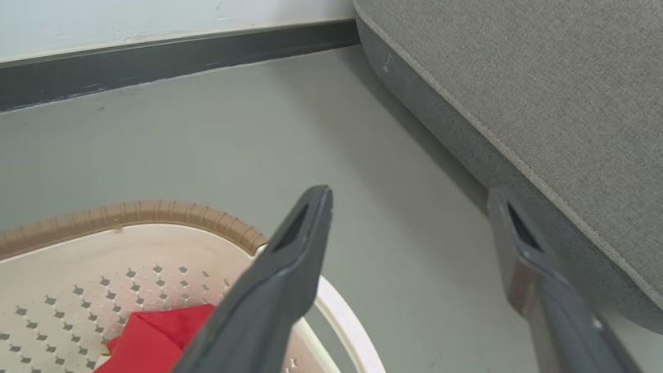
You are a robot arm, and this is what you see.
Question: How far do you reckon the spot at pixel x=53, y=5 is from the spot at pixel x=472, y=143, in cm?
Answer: 39.9 cm

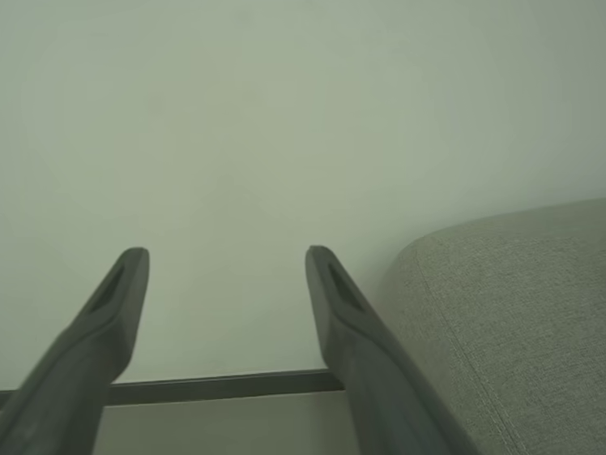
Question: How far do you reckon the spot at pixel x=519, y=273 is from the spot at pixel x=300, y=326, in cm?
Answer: 31.0 cm

